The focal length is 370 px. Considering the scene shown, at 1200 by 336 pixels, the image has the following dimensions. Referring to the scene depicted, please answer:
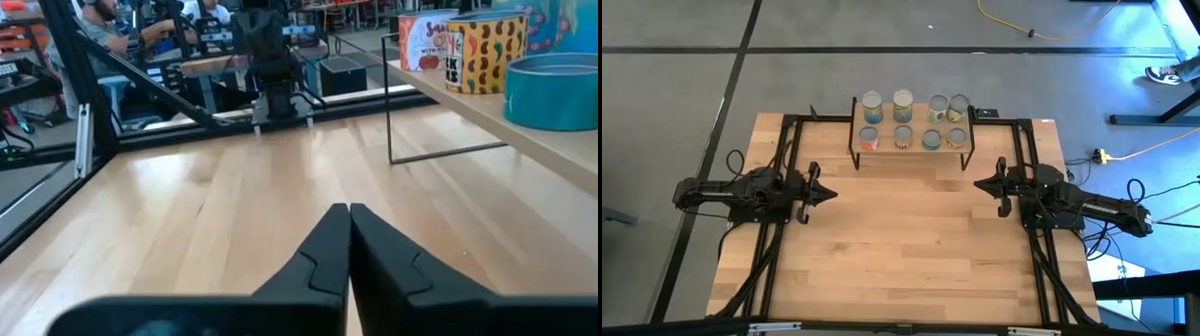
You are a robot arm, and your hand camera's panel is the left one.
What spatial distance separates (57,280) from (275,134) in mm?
435

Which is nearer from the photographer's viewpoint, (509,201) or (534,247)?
(534,247)

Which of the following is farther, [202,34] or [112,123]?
[112,123]

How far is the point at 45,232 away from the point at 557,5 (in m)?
0.672

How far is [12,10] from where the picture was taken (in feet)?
13.087

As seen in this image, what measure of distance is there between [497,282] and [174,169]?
52.3 centimetres

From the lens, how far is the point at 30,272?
0.418m

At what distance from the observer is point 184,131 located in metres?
0.760

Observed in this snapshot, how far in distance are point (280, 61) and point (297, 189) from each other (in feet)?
0.998

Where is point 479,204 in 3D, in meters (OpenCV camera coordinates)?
(0.204, 0.041, 0.402)

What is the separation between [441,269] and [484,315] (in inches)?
1.12

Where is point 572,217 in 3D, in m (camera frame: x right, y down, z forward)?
(0.279, 0.050, 0.356)

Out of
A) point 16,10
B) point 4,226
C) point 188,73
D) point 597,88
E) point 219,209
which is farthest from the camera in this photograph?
point 16,10

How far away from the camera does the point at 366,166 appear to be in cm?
53.1

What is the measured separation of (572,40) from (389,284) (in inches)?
13.43

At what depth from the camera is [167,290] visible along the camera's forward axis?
35.5cm

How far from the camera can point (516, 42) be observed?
27.1 centimetres

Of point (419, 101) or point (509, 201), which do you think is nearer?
point (509, 201)

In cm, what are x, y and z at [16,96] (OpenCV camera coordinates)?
(-63.2, -15.9, 82.8)

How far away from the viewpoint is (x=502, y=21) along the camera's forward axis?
264 millimetres

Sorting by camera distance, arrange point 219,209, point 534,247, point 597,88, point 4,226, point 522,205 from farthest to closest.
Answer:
point 4,226, point 219,209, point 522,205, point 534,247, point 597,88

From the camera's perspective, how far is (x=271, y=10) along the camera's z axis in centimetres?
55.5

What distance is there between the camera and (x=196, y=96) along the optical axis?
2.233 m
